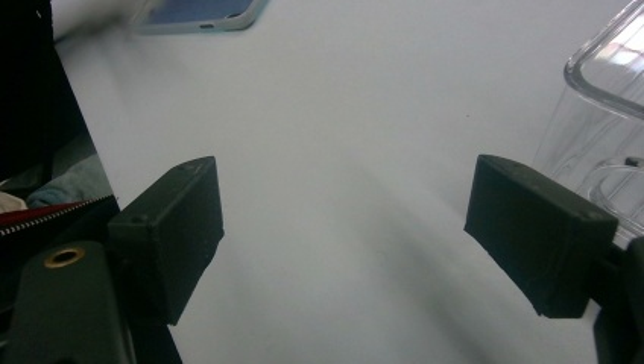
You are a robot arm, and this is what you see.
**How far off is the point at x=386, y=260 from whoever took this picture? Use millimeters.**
Somewhere near 148mm.

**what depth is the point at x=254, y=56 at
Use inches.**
Depth: 10.1in.

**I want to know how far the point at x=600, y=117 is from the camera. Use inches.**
That's 5.9in.

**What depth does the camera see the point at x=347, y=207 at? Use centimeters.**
That's 16.8cm.

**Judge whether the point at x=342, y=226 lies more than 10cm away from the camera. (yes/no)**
yes

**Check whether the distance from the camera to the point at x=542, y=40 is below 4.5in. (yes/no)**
no

